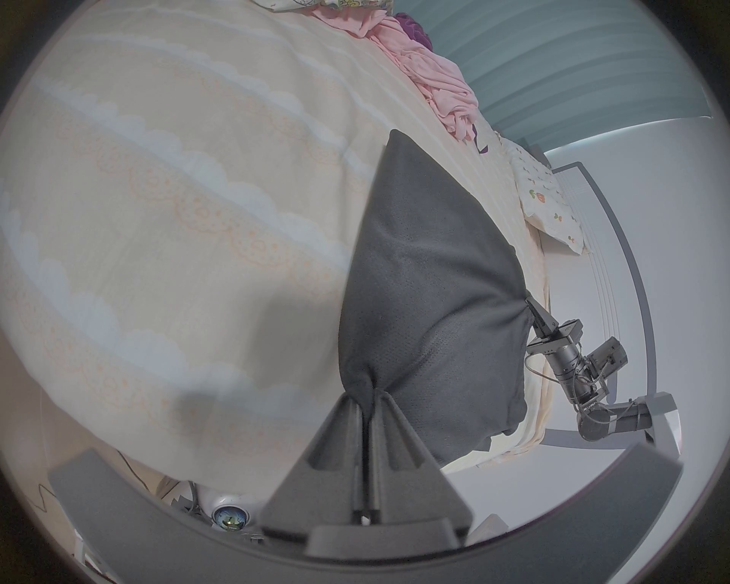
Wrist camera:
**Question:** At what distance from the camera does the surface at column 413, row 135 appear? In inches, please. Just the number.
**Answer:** 7.1

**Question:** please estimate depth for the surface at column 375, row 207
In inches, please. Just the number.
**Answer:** 4.7

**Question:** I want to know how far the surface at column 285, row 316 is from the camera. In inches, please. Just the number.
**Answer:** 3.3

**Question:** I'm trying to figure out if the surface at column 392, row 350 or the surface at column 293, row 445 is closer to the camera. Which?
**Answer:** surface at column 293, row 445

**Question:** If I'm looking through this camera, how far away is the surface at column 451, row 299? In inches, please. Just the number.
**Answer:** 5.6

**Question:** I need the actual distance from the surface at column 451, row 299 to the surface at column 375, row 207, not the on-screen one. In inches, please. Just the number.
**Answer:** 3.4

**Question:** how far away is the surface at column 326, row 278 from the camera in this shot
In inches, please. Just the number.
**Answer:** 3.9

